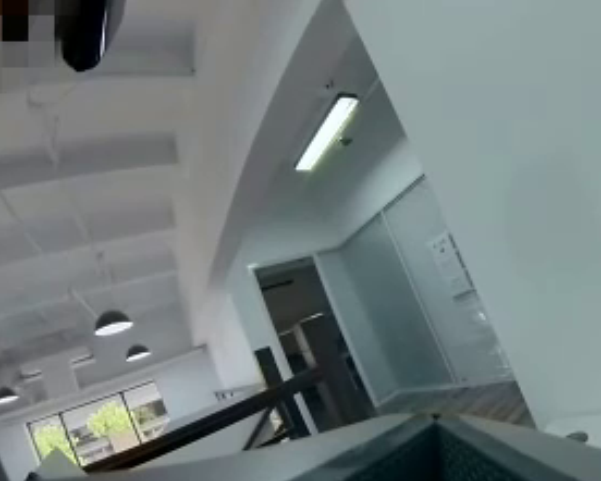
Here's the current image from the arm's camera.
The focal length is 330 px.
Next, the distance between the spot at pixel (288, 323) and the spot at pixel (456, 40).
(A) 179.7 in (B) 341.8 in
(A) 179.7 in
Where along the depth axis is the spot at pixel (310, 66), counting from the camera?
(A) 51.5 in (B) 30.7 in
(A) 51.5 in
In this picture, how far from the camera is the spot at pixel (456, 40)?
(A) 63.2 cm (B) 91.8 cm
(A) 63.2 cm
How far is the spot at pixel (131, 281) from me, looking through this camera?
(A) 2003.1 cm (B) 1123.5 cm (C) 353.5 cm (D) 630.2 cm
(D) 630.2 cm
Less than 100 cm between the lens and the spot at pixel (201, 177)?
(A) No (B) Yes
(A) No
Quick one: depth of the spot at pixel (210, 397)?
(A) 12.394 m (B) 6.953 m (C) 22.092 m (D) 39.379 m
(B) 6.953 m
